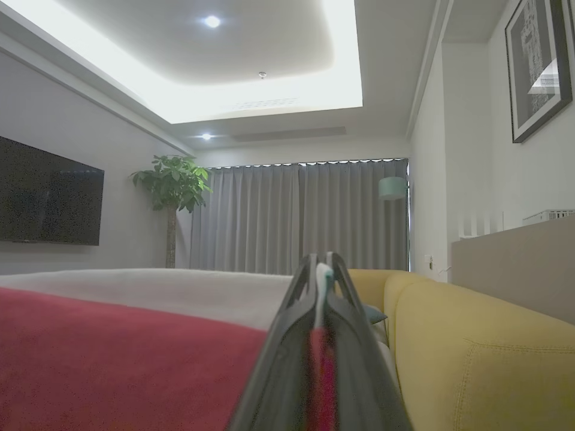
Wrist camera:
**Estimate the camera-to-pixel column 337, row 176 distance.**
3.98 meters

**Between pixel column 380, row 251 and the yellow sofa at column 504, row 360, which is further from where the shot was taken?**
pixel column 380, row 251

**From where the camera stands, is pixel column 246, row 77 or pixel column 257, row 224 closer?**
pixel column 246, row 77

